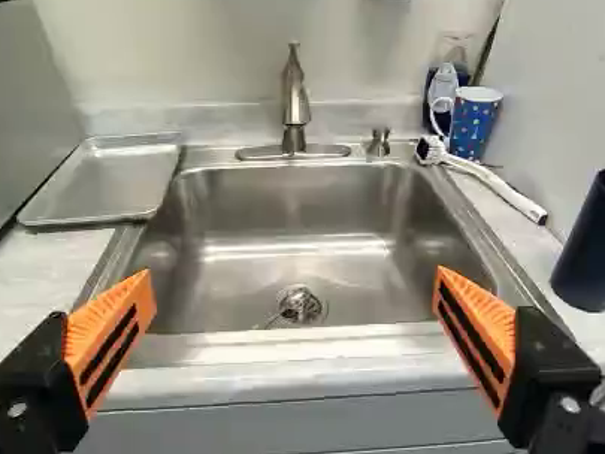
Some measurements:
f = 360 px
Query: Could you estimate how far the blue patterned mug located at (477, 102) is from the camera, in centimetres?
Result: about 68.5 cm
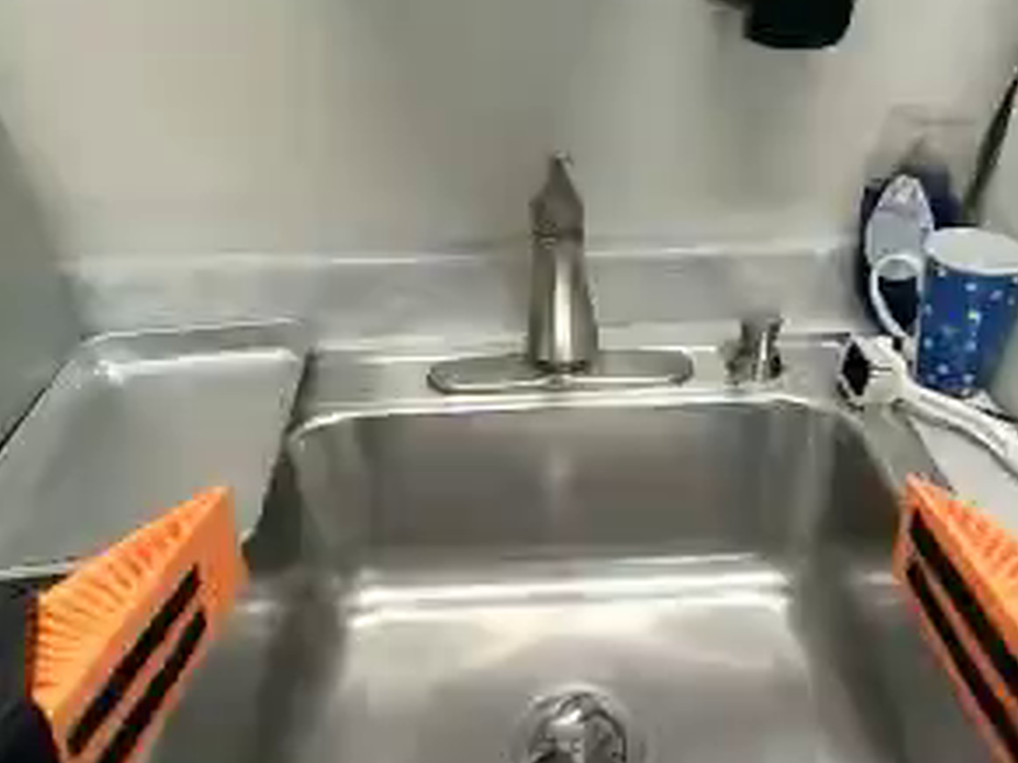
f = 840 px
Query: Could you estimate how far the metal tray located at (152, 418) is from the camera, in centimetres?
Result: about 79.1 cm
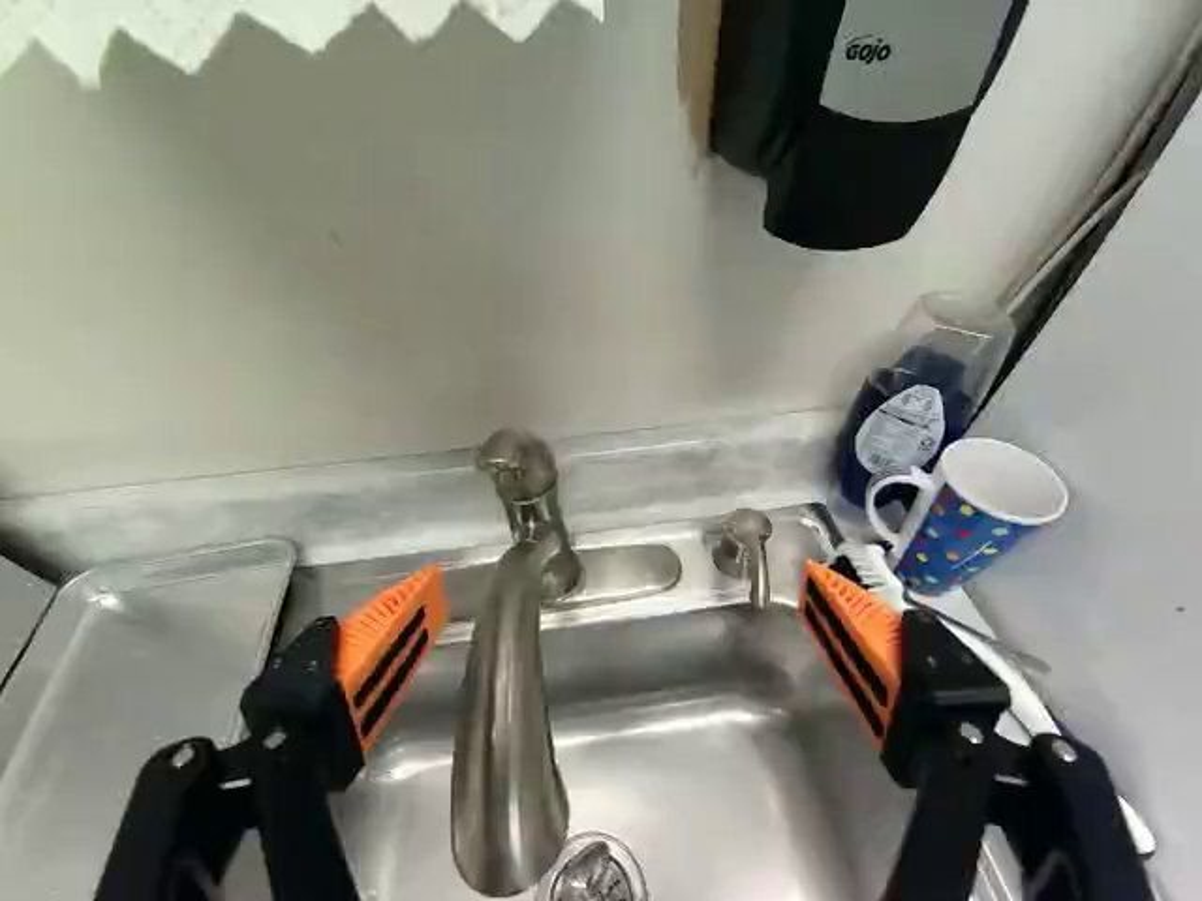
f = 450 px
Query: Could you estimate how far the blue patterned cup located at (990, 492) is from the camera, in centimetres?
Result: about 34.9 cm
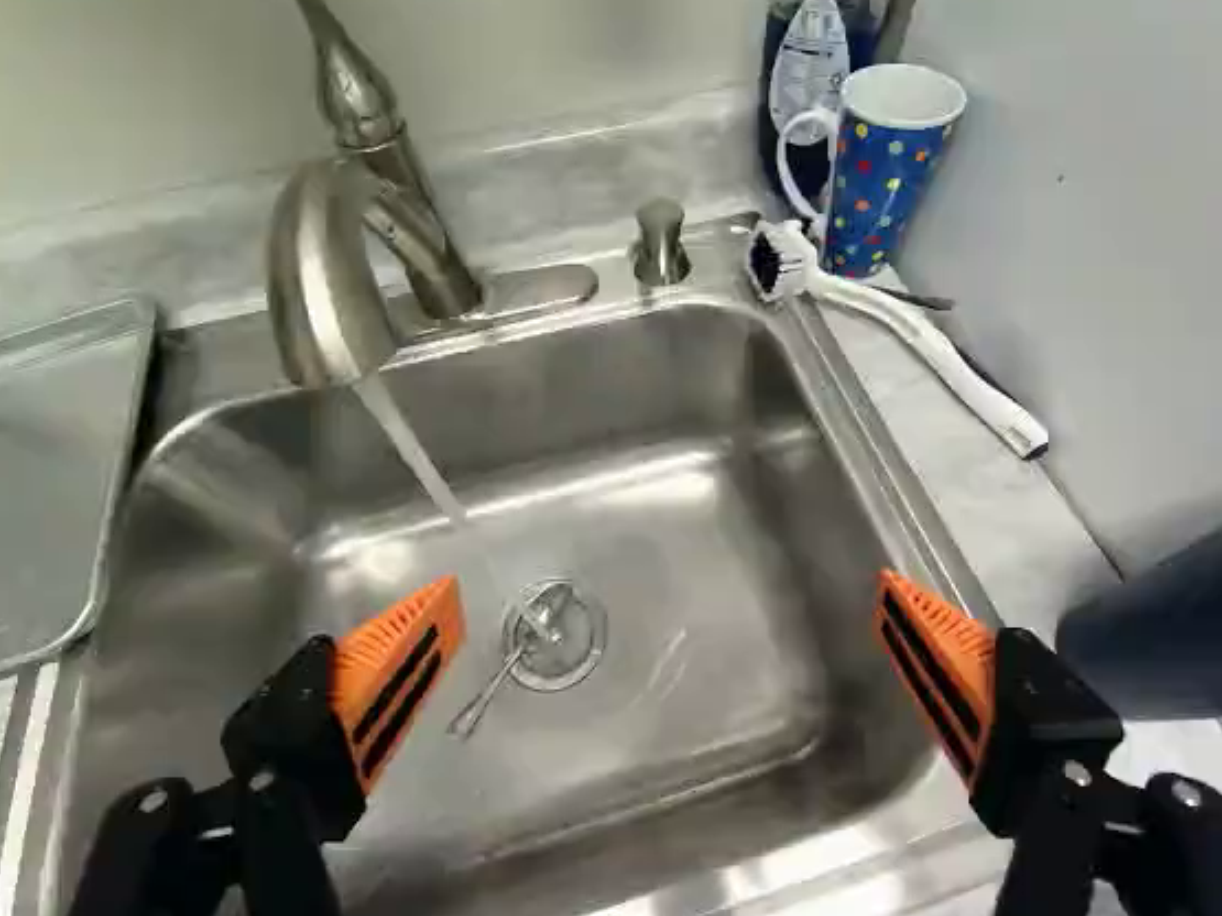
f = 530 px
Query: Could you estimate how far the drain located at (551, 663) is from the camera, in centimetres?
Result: about 53.5 cm
